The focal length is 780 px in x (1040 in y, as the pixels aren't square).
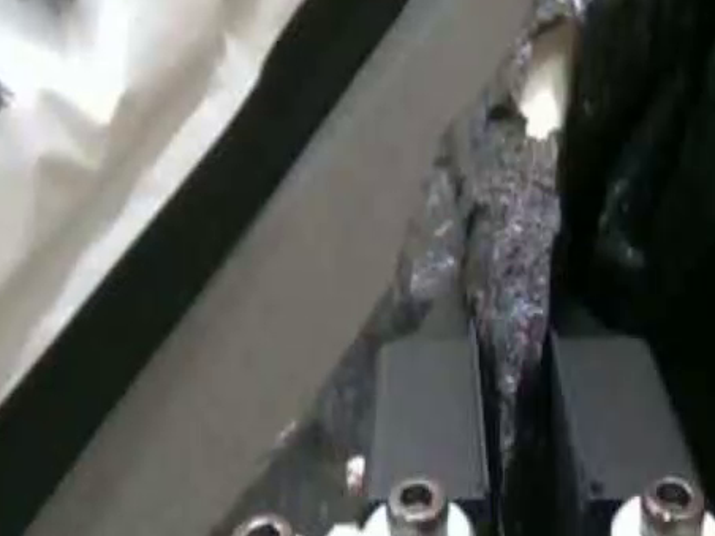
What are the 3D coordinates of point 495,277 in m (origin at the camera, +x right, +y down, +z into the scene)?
(0.021, 0.001, 0.117)

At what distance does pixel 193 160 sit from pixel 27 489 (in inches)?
6.59

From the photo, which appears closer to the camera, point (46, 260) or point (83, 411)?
point (46, 260)

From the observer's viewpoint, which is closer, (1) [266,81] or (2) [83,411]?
(2) [83,411]

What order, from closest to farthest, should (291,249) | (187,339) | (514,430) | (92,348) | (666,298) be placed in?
(514,430) → (666,298) → (92,348) → (187,339) → (291,249)

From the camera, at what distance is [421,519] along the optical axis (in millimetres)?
89

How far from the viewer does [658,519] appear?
0.08 meters

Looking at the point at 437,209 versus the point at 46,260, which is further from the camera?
the point at 46,260

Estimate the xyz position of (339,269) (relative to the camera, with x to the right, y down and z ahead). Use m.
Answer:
(-0.014, 0.001, 0.684)

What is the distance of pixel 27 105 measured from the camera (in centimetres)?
37.8

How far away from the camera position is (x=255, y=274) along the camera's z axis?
23.91 inches

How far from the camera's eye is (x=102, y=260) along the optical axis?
0.43 meters

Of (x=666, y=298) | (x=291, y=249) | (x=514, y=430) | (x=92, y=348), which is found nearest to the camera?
(x=514, y=430)

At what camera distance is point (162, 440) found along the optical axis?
550 millimetres

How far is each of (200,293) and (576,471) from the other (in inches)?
19.22

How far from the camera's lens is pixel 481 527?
0.09 m

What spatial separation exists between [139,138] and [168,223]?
0.09m

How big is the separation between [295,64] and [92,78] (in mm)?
237

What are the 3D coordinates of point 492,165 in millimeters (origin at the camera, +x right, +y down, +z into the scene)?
(23, -13, 128)

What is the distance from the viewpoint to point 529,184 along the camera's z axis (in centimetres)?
12.0

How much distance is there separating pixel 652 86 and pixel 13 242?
0.31 meters

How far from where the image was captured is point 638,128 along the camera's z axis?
0.527ft

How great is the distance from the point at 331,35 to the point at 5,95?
33.9 cm
